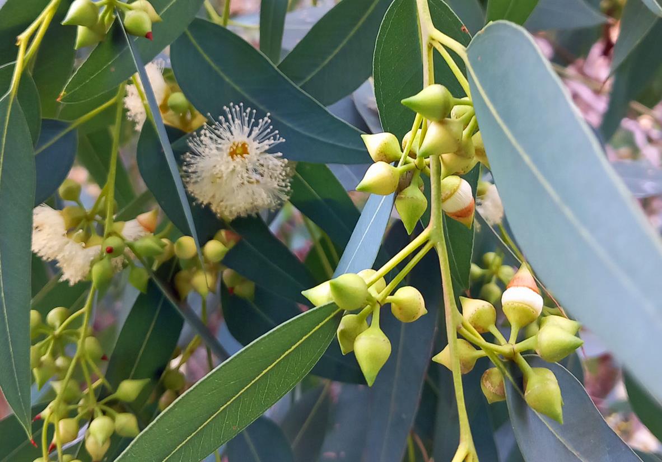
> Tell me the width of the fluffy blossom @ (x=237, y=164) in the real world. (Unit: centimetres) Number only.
2.7
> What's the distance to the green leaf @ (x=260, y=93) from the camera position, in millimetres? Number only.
240
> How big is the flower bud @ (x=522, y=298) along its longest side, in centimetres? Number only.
1.3
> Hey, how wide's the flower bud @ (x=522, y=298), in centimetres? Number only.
0.9
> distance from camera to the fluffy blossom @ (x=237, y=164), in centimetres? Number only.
24.7
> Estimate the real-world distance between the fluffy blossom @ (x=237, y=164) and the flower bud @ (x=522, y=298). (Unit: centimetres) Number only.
9.6
